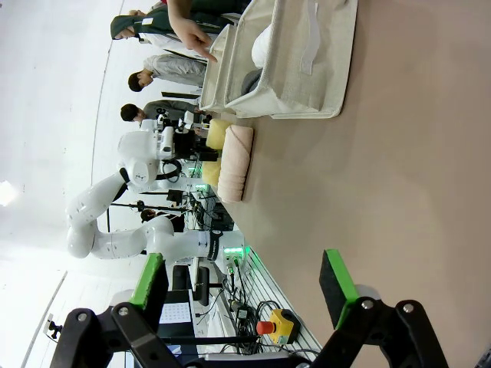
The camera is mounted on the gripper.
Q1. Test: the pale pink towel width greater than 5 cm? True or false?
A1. True

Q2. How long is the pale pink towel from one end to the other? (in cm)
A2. ~20.9 cm

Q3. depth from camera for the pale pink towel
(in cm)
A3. ~73.1 cm

